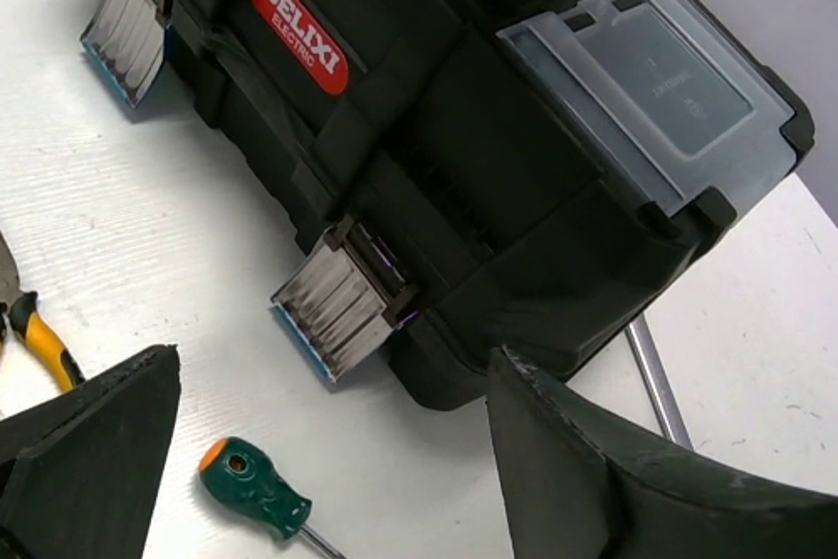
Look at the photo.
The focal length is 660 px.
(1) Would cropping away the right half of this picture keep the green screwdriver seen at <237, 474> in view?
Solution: yes
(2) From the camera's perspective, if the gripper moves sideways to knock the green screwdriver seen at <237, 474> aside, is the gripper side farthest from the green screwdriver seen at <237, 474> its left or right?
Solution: right
